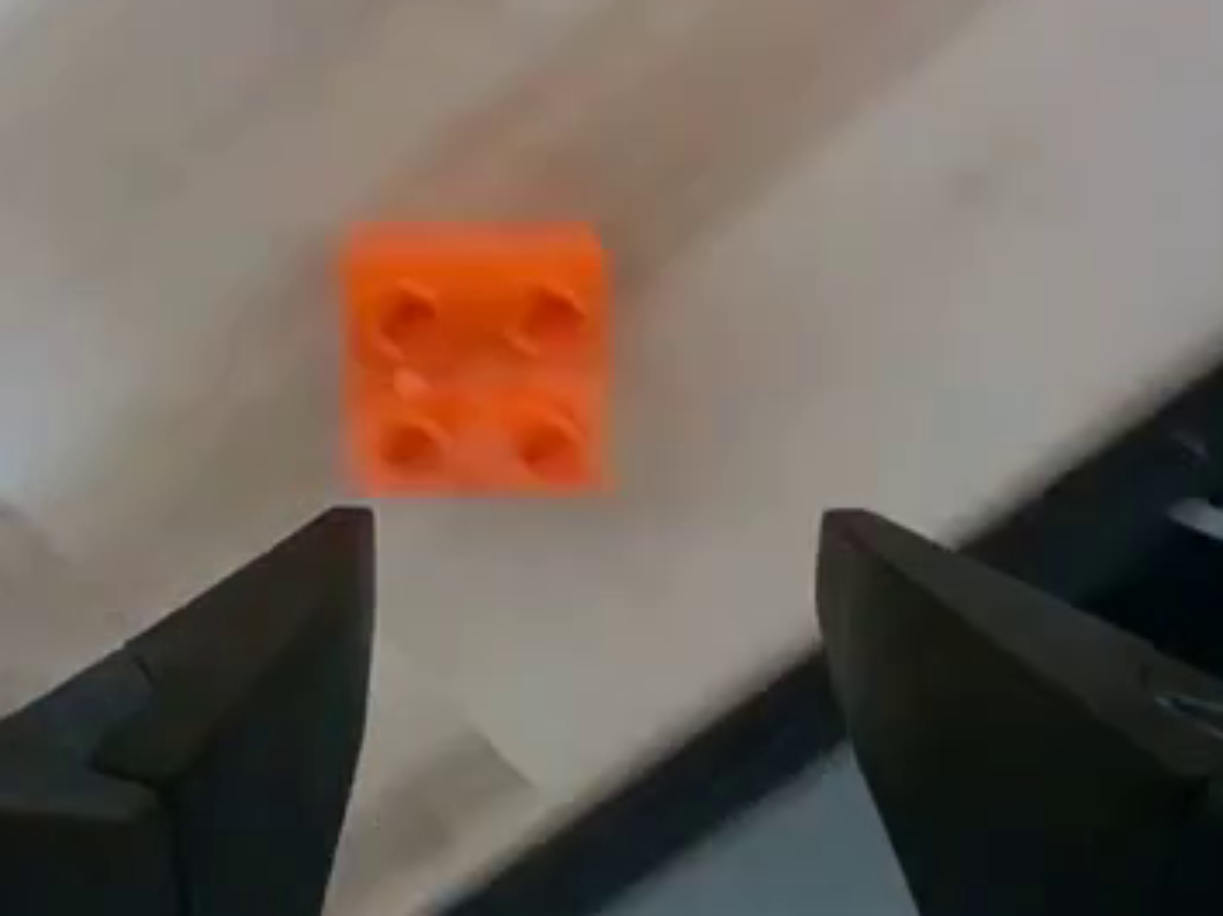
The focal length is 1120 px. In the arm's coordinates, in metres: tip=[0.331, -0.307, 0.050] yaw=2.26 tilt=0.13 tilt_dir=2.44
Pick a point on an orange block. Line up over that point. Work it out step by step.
Orange block: pixel (471, 295)
Going straight down, the gripper lands at: (556, 441)
Error right in the picture: about -0.010 m
Error up in the picture: about 0.019 m
Picture right, in the arm's axes = (cos(yaw), sin(yaw)) = (cos(2.26), sin(2.26)) = (-0.636, 0.772)
Picture up, in the arm's axes = (-sin(yaw), cos(yaw)) = (-0.772, -0.636)
Move = error right * picture right + error up * picture up = -0.010 * (-0.636, 0.772) + 0.019 * (-0.772, -0.636) = (-0.008, -0.020) m
New position = tip + move = (0.331, -0.307) + (-0.008, -0.020) = (0.323, -0.327) m
Length of the move = sqrt((-0.008)^2 + (-0.020)^2) = 0.022 m
Already lined up (within 0.02 m)? 0.022 >= 0.02, so no
